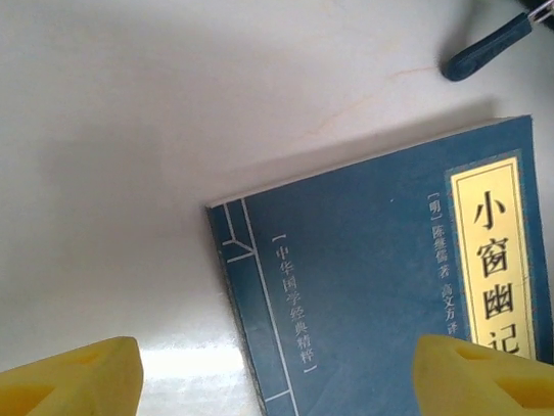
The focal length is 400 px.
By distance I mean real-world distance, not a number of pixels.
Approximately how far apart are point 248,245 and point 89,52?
0.229ft

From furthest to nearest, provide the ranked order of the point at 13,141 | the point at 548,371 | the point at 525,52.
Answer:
the point at 525,52 → the point at 13,141 → the point at 548,371

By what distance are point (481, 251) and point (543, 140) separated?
2.62 inches

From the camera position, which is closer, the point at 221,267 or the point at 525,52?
the point at 221,267

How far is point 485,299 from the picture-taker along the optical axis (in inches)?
6.17

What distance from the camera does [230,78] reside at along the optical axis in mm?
123

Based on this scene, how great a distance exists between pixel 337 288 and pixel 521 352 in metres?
0.094

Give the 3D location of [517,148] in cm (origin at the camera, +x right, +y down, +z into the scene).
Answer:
(9.1, -2.2, 15.2)

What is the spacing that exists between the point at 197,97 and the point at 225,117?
0.010m

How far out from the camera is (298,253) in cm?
12.7

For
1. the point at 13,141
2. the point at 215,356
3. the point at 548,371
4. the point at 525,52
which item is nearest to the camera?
the point at 548,371

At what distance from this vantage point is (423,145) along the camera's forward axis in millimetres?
138

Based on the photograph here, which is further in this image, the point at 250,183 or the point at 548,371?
the point at 250,183

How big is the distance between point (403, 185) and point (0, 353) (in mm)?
131

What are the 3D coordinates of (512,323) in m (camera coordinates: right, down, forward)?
(0.096, 0.047, 0.163)

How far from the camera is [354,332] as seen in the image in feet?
0.451

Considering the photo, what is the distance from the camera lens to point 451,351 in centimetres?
8.0

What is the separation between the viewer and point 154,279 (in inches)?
4.78

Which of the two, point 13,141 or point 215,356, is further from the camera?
point 215,356

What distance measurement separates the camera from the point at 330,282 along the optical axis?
0.132 metres

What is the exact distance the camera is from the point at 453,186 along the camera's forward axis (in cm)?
14.4

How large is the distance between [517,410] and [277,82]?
10.4 cm

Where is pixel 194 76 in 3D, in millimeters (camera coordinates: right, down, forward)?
(-24, -39, 119)
